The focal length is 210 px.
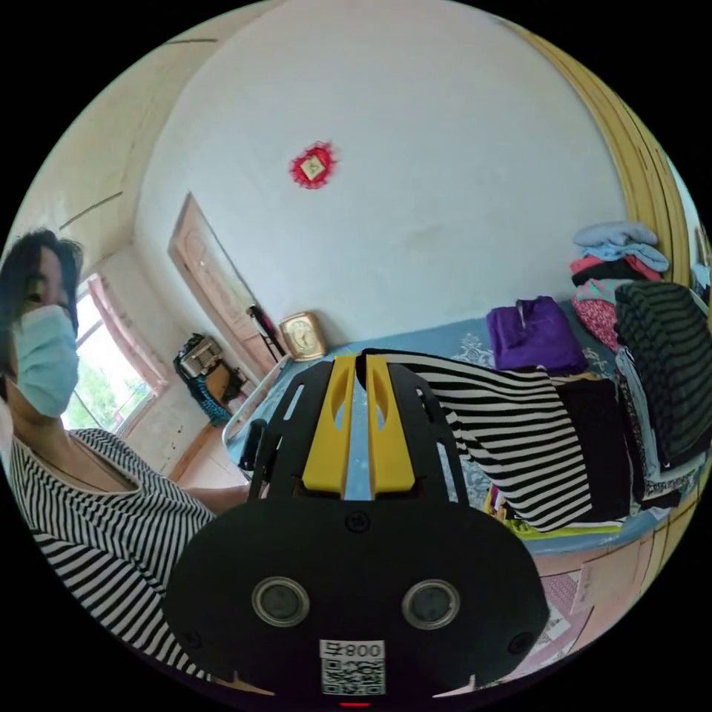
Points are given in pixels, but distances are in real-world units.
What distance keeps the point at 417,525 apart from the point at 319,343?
61.95 inches

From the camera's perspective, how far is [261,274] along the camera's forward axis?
146.7cm

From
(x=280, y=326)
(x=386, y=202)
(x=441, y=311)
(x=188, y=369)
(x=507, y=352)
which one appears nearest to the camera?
(x=507, y=352)

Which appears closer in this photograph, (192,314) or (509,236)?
(509,236)

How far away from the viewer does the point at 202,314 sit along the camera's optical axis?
221.8 centimetres

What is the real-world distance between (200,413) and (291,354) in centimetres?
251.2

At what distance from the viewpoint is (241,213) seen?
1144 millimetres

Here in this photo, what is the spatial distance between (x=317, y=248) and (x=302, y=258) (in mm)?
146

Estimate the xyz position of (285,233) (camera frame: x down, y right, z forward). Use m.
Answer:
(-0.822, -0.479, 1.162)

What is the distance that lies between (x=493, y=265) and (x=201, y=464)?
397.9cm

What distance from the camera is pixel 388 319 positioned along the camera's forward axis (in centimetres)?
132.1

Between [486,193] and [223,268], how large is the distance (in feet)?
6.883

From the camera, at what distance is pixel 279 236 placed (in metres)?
1.190

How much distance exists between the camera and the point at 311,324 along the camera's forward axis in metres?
1.521

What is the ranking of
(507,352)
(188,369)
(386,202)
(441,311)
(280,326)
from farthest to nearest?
1. (188,369)
2. (280,326)
3. (441,311)
4. (386,202)
5. (507,352)

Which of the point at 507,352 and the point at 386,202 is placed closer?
the point at 507,352

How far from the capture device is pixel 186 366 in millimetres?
2140

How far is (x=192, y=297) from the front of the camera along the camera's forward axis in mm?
2074

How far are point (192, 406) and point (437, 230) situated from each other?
389.1 centimetres

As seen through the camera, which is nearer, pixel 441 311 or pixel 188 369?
pixel 441 311

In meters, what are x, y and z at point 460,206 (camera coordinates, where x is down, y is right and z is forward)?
(-0.719, 0.478, 0.746)

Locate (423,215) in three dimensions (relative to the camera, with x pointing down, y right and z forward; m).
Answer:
(-0.706, 0.317, 0.842)

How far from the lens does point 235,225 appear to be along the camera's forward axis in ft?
4.034
